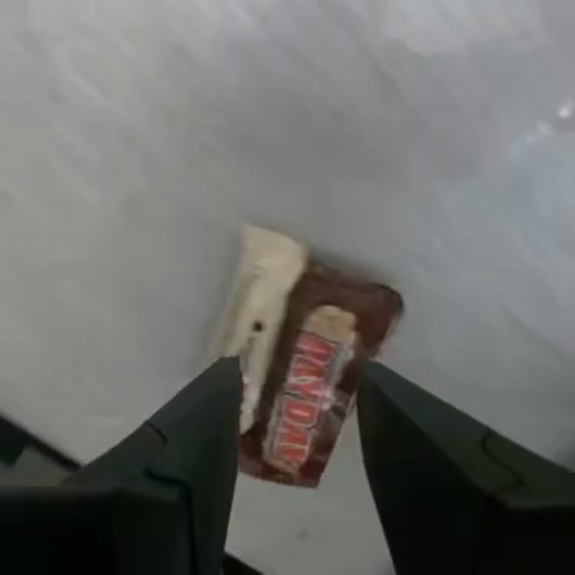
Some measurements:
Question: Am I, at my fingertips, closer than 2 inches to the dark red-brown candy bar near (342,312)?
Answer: No.

